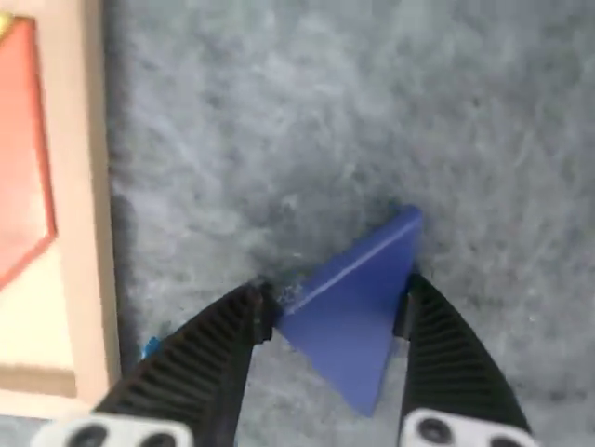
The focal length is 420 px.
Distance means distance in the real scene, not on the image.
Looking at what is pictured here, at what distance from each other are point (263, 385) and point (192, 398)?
0.170 ft

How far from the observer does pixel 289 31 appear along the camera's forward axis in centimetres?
9.3

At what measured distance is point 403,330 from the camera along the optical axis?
4.30 inches

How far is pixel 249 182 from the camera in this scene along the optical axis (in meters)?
0.106

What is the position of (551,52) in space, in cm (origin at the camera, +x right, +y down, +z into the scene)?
(5.5, -3.8, 9.4)

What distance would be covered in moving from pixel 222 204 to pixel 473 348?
0.226ft

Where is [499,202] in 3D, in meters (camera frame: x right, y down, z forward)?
(0.049, -0.005, 0.107)

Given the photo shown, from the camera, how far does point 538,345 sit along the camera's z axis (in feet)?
0.406

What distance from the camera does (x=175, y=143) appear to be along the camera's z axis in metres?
0.103

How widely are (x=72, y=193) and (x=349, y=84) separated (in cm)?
7.1

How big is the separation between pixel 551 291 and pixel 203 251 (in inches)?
3.81

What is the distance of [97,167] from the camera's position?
0.333 ft

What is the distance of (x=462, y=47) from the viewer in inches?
3.70

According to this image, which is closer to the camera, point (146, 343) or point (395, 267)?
point (395, 267)

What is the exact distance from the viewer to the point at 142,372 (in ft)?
0.285

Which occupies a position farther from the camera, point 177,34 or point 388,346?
point 388,346

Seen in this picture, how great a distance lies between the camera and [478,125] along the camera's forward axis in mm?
100

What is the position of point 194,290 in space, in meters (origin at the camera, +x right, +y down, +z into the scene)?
(-0.032, 0.019, 0.119)

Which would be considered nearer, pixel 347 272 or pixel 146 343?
pixel 347 272

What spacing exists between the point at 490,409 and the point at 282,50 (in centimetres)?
8.5

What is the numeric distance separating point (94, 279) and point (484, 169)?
0.342ft
